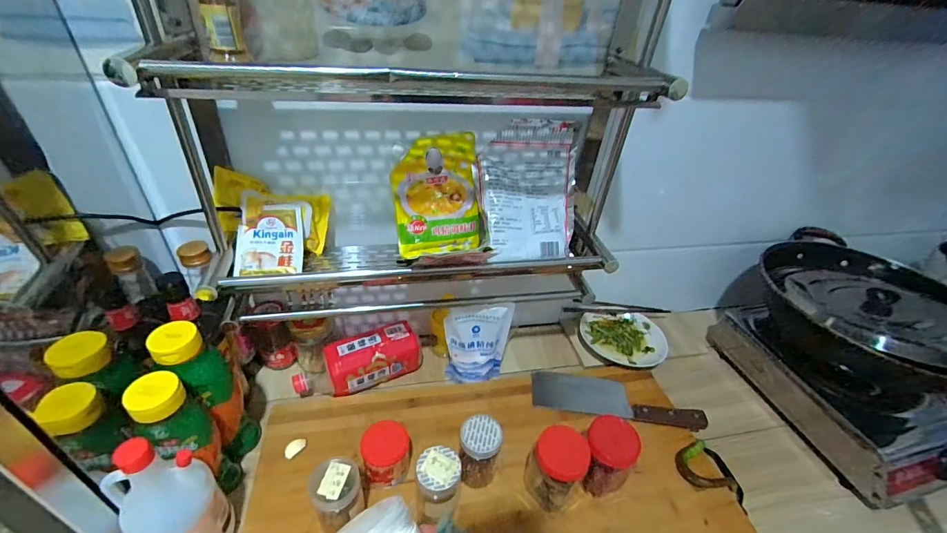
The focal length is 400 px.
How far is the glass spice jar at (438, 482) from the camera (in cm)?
53.3
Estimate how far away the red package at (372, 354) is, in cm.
71.7
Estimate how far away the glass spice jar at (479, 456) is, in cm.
57.4
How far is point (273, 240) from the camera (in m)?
0.56
